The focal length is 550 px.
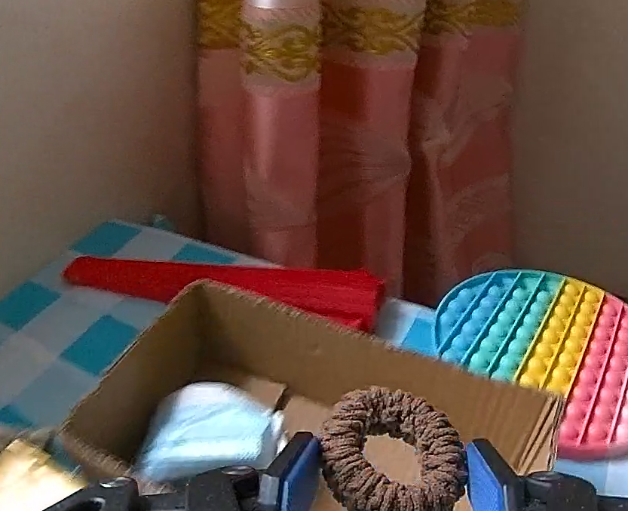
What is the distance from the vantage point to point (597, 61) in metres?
0.844

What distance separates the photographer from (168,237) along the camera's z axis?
0.524 metres

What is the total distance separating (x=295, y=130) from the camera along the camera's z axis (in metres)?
0.502

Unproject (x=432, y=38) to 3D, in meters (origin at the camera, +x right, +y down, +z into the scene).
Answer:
(0.136, -0.267, 0.641)

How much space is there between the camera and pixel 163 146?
60.8cm

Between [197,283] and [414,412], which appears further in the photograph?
[197,283]

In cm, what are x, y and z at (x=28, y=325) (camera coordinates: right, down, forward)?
(-23.7, 5.0, 41.8)

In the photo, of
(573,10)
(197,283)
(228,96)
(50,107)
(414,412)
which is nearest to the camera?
(414,412)

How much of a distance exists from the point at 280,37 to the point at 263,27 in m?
0.018

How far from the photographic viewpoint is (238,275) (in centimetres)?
44.3

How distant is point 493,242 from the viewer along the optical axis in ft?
3.285

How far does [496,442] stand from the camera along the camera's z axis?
0.297m

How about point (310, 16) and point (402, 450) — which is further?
point (310, 16)

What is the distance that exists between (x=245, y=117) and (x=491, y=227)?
1.982ft

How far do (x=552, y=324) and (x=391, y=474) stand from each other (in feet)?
0.636

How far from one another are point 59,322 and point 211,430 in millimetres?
213

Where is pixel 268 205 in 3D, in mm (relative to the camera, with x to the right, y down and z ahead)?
(-45, -48, 543)

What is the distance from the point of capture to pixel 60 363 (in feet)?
1.258

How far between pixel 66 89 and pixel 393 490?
463mm

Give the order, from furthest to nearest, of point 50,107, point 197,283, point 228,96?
1. point 228,96
2. point 50,107
3. point 197,283

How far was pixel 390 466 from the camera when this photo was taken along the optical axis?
305mm

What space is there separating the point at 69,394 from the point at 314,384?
0.174 meters
